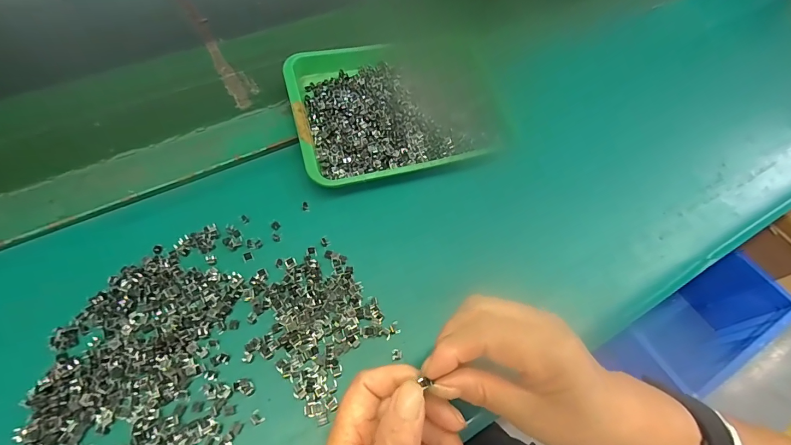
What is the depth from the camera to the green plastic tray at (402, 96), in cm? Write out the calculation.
Edges: (295, 124), (488, 84)
True size parallel to the image plane ≈ 20.8 cm
Size in pixels = sqrt((488 - 295)^2 + (124 - 84)^2) = 197 px
Focal length ≈ 390 px
Depth = focal length * true size / size in pixels = 390 * 20.8 / 197 = 41.2 cm
